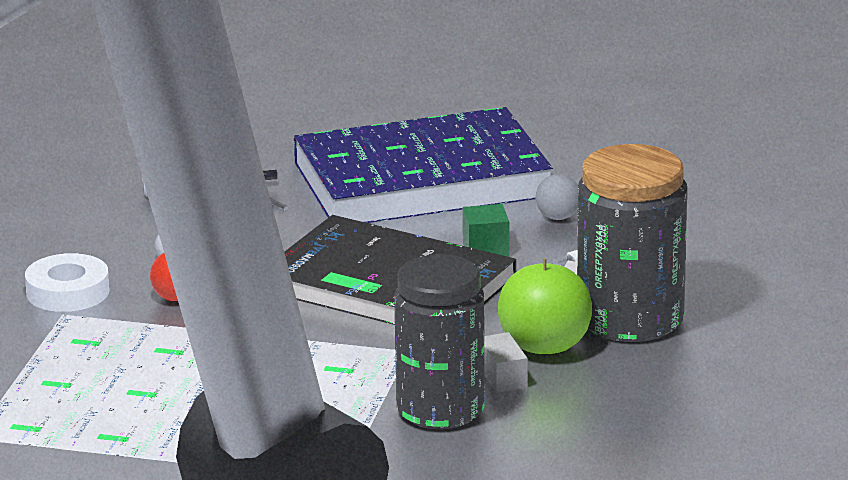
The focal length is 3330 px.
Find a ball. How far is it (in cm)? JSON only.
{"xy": [557, 197], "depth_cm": 288.7}
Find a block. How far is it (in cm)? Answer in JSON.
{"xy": [504, 363], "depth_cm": 262.9}
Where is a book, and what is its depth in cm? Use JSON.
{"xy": [421, 165], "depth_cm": 294.9}
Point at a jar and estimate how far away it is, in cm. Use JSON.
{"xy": [633, 241], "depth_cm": 266.2}
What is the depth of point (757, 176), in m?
2.98
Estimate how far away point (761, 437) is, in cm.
257.0
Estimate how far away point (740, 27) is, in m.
3.29
